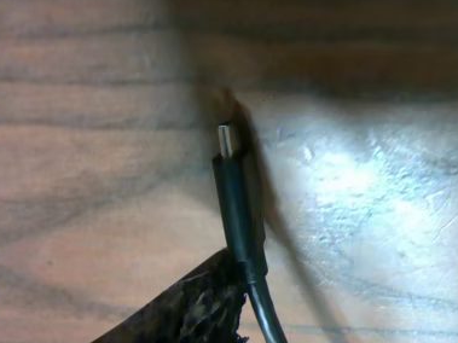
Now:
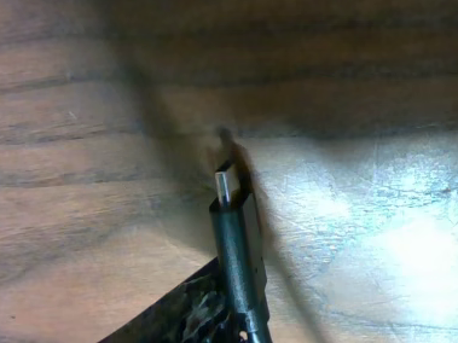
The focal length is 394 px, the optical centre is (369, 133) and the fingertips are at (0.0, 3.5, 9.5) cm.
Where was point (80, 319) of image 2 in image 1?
[113, 271]
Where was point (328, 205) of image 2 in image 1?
[332, 171]
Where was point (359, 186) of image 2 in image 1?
[362, 154]
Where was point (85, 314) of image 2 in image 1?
[119, 266]
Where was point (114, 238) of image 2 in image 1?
[159, 188]
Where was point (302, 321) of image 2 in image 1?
[303, 287]
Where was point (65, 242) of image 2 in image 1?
[115, 188]
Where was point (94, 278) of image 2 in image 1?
[135, 228]
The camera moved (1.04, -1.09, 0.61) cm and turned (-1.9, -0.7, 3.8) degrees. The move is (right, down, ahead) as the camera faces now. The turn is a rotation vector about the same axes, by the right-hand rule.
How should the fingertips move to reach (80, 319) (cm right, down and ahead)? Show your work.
Match in image 1: (113, 271)
Lens distortion: small
Without the rotation = (113, 271) rotated by (1.9, 0.7, -3.8) degrees = (132, 272)
Parallax in x = 132 - 80 = 52 px
Pixels from centre = 132 - 369 = -237 px
Depth = (focal length * move right - pixels from centre * move ahead) / parallax = (394 * 1.04 - (-237) * 0.61) / 52 = (409.76 - (-144.57)) / 52 = 554.33 / 52 = 10.7 cm
Right of the camera: about -8.0 cm
Down from the camera: about 5.1 cm
From the fingertips = (right, down, depth) - fingertips = (-8.0, 5.1, 10.7) - (0.0, 3.5, 9.5) = (-8.0, 1.6, 1.2) cm
Between the fingers? no
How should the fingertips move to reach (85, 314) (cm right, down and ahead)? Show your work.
Match in image 1: (119, 266)
Lens distortion: small
Without the rotation = (119, 266) rotated by (1.9, 0.7, -3.8) degrees = (137, 266)
Parallax in x = 137 - 85 = 52 px
Pixels from centre = 137 - 369 = -232 px
Depth = (focal length * move right - pixels from centre * move ahead) / parallax = (394 * 1.04 - (-232) * 0.61) / 52 = (409.76 - (-141.52)) / 52 = 551.28 / 52 = 10.6 cm
Right of the camera: about -7.8 cm
Down from the camera: about 5.0 cm
From the fingertips = (right, down, depth) - fingertips = (-7.8, 5.0, 10.6) - (0.0, 3.5, 9.5) = (-7.8, 1.5, 1.1) cm
Between the fingers? no
